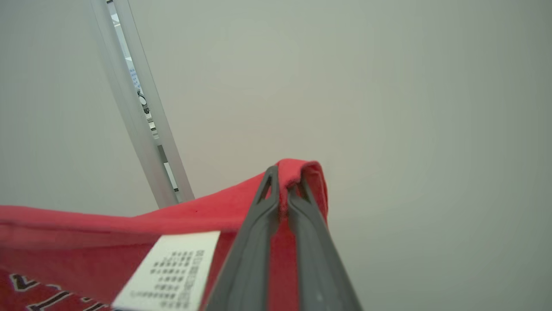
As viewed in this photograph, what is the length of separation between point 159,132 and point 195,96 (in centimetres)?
10.9

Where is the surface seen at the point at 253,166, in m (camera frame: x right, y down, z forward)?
(-0.045, 0.024, 0.439)

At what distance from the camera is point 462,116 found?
1.379 ft

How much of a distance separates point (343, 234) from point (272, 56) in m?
0.40

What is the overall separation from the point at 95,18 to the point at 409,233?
0.79 m

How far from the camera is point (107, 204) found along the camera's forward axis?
46.2cm

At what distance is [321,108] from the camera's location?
42.1 cm

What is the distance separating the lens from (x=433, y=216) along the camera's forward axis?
457 millimetres

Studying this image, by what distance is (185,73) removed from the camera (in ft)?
1.38

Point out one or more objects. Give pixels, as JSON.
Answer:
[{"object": "garment", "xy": [172, 220]}, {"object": "white care label", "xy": [172, 270]}]

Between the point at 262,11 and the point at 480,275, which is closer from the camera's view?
the point at 262,11

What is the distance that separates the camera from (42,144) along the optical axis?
441mm

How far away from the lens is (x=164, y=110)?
43.5 cm

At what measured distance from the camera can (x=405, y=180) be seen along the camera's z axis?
44.2 cm

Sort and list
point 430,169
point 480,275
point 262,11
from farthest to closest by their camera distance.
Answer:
point 480,275
point 430,169
point 262,11

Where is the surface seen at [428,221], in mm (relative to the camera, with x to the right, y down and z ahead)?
(336, 147, 459)

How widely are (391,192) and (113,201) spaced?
0.60m

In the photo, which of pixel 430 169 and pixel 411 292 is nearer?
pixel 430 169
